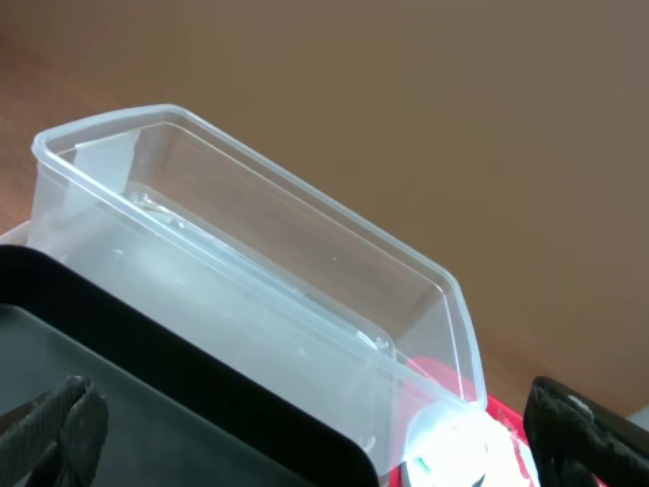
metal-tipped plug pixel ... Not visible
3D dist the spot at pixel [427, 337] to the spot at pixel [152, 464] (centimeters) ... 23.7
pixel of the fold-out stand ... Not in frame
